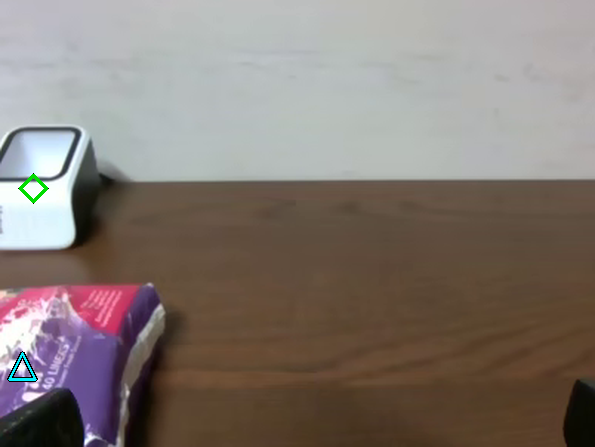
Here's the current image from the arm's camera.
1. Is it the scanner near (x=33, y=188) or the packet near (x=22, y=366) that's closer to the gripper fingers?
the packet
